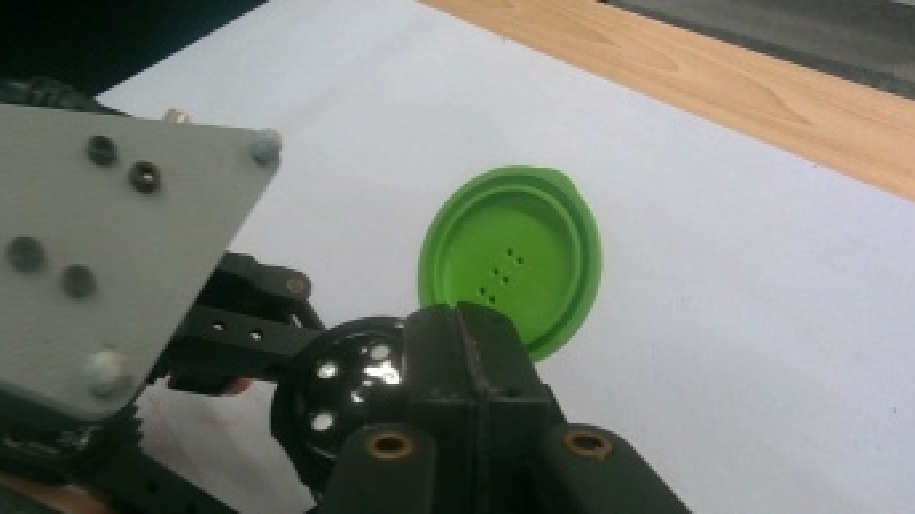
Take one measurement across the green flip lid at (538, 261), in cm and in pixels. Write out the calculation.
True span ≈ 3.6 cm
Opposite edges: (440, 213), (596, 289)
Span in the image = √((596 - 440)² + (289 - 213)²) = 174 px
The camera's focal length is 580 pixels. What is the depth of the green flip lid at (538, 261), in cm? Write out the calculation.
Depth = focal length · true span / span in the image = 580 · 3.6 / 174 = 12.0 cm
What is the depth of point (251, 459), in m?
0.228
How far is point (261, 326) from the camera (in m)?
0.150
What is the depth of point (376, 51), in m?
0.384
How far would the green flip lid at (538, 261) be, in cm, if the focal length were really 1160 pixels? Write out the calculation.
Depth = focal length · true span / span in the image = 1160 · 3.6 / 174 = 24.0 cm
